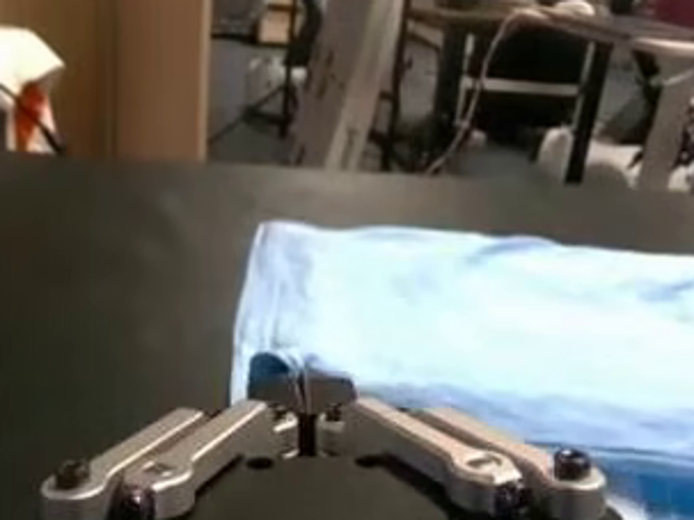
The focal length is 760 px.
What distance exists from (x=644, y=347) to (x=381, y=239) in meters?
0.146

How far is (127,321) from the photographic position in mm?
336

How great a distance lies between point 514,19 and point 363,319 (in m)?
1.896

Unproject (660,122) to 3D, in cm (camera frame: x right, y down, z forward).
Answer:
(71.1, -31.6, 177.5)

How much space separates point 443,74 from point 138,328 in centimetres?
204.1

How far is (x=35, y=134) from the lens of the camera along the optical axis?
107.6cm

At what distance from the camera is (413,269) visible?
1.325ft

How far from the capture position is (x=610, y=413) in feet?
0.974

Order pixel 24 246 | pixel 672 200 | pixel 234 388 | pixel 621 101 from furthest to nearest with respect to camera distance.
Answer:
pixel 621 101 → pixel 672 200 → pixel 24 246 → pixel 234 388

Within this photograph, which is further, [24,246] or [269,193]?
[269,193]

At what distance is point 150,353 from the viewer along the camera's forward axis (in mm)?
316

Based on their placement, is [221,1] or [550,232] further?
[221,1]

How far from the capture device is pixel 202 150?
145.1cm

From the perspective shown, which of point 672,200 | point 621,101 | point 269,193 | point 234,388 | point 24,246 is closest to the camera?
point 234,388

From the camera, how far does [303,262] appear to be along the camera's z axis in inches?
15.47

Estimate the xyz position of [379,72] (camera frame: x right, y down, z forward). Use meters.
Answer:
(0.100, -0.611, 2.437)

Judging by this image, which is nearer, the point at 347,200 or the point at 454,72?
the point at 347,200

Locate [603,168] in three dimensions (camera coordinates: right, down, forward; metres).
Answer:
(0.904, -0.330, 2.760)

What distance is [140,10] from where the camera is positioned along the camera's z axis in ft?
5.221

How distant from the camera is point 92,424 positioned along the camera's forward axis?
0.271 metres

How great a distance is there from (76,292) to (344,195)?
0.689 ft

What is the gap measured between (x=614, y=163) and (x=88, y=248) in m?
2.591

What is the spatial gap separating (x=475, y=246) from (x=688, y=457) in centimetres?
18.2
